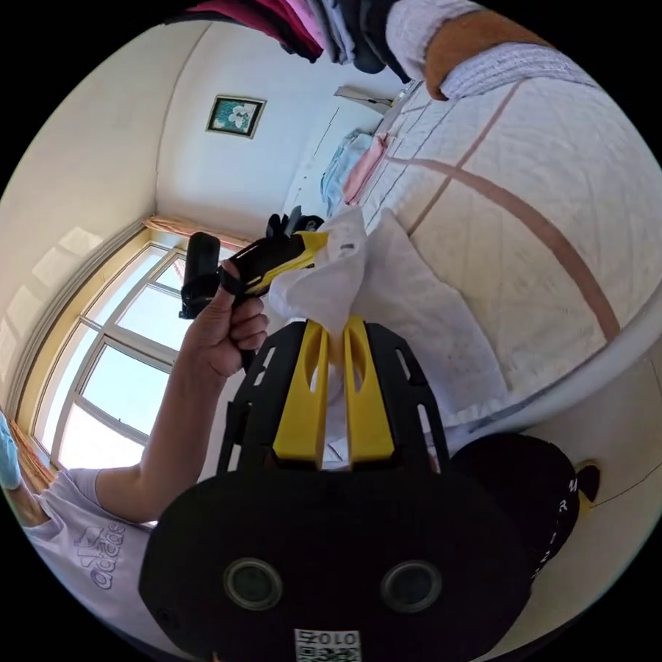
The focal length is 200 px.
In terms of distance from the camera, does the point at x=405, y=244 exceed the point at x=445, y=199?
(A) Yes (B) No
(A)
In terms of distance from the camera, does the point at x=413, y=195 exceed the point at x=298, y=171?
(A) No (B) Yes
(A)
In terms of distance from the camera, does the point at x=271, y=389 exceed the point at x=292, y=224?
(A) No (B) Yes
(A)
